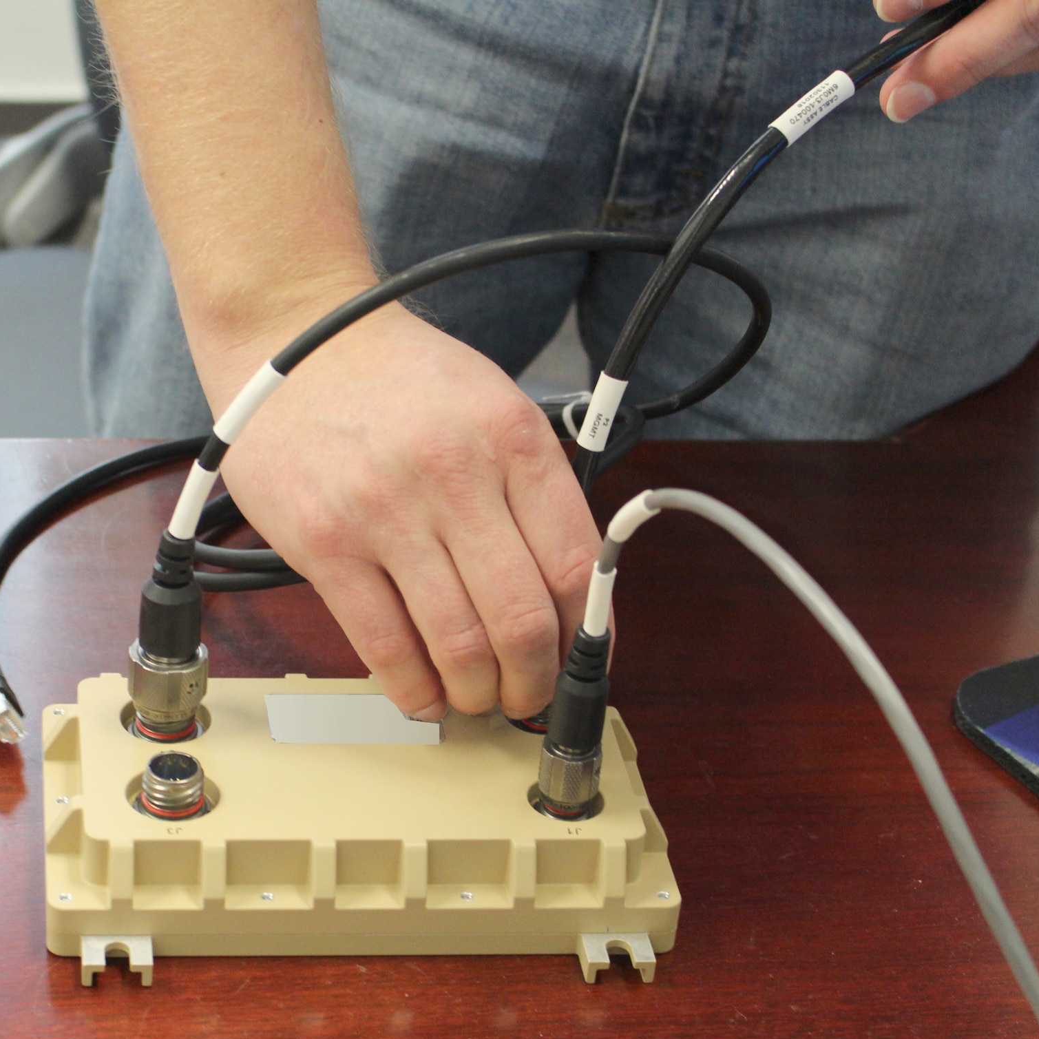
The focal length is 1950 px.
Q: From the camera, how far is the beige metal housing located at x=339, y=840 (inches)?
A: 23.1 in
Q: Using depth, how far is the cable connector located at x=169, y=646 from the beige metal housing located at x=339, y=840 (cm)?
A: 8.0 cm
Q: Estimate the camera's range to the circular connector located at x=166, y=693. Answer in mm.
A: 607 mm
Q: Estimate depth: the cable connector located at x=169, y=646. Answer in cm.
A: 60.4 cm
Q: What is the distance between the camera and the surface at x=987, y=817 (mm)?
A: 664 mm
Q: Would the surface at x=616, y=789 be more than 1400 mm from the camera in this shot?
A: nope
